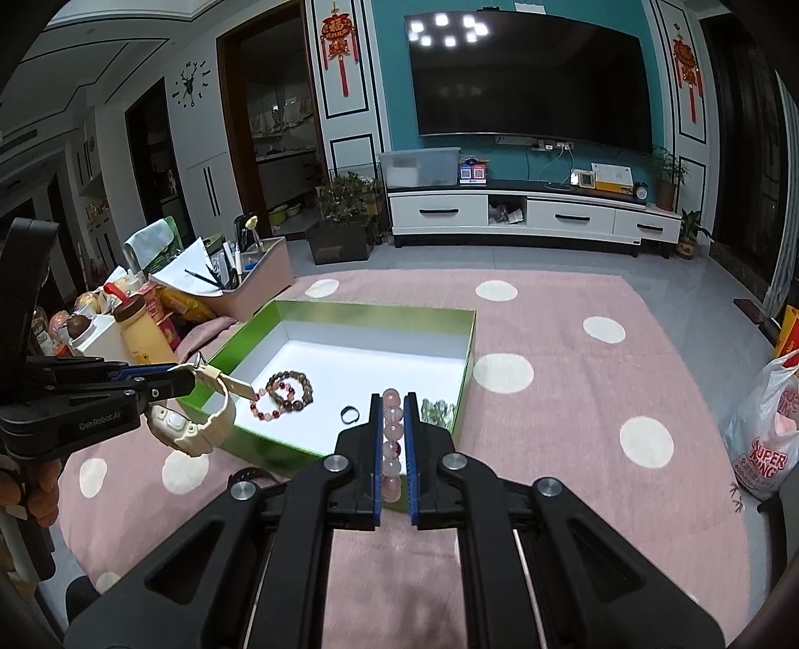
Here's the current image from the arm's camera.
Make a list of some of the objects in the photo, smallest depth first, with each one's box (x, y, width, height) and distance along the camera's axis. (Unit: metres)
yellow bottle: [113, 295, 64, 69]; 0.362 m
brown bead bracelet: [250, 370, 63, 51]; 0.367 m
green box: [179, 300, 296, 176]; 0.403 m
pink storage box: [195, 237, 99, 86]; 0.567 m

